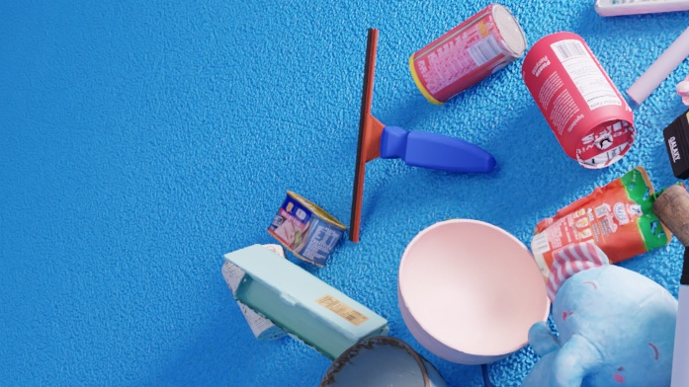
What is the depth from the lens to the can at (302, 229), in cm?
112.5
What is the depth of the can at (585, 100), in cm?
90.9
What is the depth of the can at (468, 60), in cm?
103.5
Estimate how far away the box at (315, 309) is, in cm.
100.0
